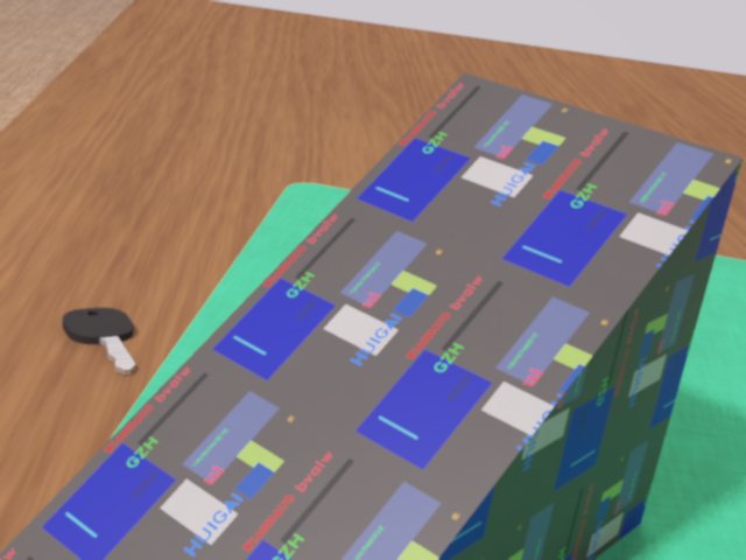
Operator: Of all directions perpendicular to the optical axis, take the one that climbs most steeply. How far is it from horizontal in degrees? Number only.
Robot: 68
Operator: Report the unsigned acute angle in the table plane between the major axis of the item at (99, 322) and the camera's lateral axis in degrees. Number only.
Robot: 62
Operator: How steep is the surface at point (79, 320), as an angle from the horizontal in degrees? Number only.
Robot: 0
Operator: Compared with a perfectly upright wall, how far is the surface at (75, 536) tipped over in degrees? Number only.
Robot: 56
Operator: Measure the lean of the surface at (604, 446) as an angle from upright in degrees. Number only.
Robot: 0
